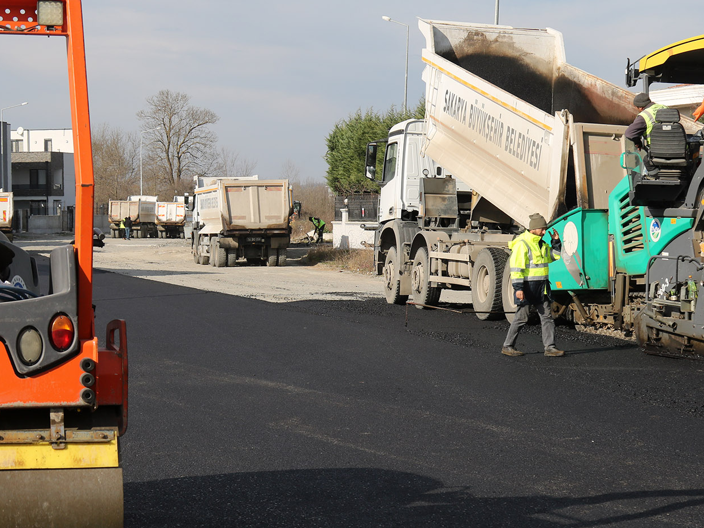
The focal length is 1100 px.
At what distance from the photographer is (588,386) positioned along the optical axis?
9041mm

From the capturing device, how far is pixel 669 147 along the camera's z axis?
407 inches

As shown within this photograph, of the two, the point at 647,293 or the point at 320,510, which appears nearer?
the point at 320,510

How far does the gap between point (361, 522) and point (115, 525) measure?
5.18 ft

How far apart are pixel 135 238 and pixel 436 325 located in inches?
2033

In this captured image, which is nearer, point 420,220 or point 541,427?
point 541,427

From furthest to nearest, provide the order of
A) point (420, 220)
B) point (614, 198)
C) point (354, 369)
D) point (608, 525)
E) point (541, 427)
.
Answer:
point (420, 220) → point (614, 198) → point (354, 369) → point (541, 427) → point (608, 525)

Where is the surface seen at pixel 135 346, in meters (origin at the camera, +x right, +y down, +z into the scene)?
(-2.32, 0.88, 11.71)

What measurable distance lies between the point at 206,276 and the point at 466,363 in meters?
17.0

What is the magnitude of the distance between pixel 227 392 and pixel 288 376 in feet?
3.21

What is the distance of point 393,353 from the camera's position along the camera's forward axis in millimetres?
11156

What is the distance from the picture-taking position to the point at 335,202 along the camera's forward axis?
4136 centimetres

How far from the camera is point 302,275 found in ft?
89.8

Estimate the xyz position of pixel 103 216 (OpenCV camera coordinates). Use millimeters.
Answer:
(-16755, -3218, 73749)

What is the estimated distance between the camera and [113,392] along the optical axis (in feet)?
12.4

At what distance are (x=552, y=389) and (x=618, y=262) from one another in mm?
3273

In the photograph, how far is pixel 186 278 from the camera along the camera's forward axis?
83.6 ft

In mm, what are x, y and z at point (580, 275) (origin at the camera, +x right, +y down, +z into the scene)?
(2539, 125, 12322)

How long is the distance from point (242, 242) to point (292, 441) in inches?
1004

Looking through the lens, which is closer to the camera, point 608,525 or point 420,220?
point 608,525

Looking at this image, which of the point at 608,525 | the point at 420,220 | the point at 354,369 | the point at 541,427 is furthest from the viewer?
the point at 420,220

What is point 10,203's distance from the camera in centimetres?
4220

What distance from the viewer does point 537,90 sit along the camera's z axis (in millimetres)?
14991
